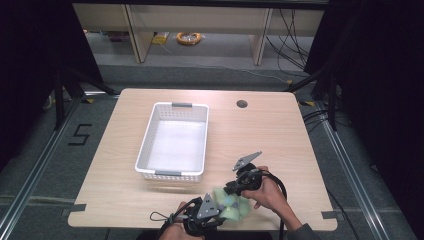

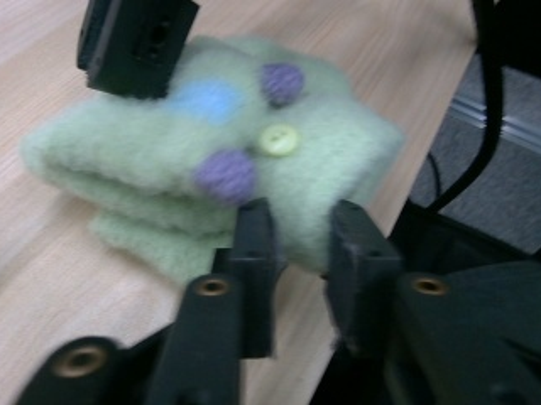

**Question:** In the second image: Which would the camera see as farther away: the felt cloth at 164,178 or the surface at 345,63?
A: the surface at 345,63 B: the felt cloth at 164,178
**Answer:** A

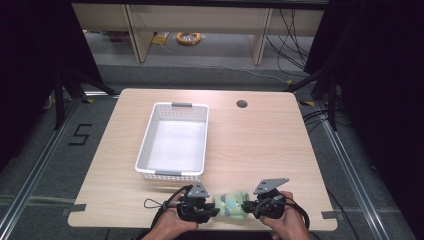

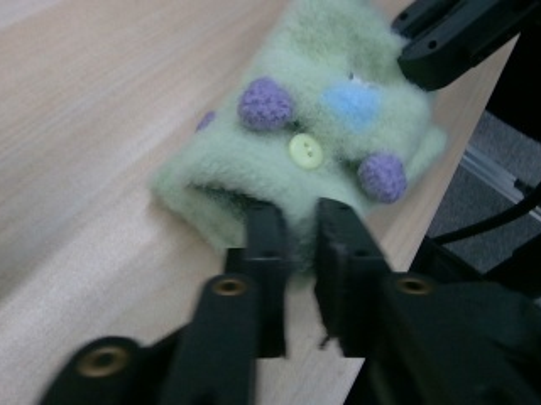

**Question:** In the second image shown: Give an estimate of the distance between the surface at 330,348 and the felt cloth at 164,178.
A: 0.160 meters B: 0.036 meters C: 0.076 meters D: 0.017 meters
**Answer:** C

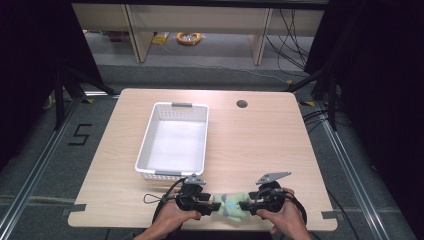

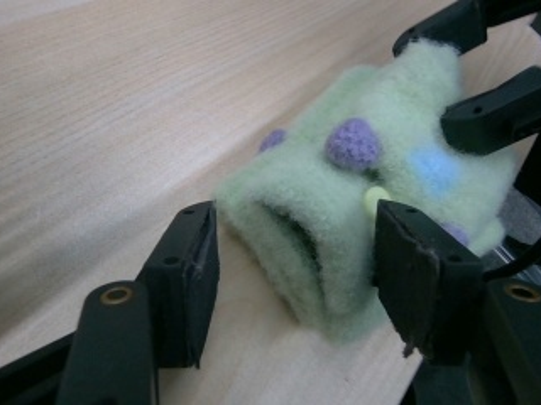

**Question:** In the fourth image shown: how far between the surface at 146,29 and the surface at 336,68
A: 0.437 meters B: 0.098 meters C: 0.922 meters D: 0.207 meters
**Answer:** B

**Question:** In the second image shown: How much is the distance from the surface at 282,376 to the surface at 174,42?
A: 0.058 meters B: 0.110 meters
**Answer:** B

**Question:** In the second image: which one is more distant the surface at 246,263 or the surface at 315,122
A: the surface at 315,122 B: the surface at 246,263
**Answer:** A

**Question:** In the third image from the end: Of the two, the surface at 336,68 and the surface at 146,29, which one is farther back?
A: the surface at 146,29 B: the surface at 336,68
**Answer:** A

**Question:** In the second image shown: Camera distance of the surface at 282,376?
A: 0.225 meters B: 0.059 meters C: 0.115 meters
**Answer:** C

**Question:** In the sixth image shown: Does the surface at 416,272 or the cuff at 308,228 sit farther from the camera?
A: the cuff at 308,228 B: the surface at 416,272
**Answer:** A

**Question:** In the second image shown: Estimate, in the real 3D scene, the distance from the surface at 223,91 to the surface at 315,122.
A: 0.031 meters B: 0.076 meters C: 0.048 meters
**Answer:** A

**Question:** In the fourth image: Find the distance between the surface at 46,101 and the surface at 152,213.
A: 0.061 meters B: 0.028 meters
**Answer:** A

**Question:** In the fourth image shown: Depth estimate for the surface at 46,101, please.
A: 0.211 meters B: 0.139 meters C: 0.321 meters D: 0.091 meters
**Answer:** B

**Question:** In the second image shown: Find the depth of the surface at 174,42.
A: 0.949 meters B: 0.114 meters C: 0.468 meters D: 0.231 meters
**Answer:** B

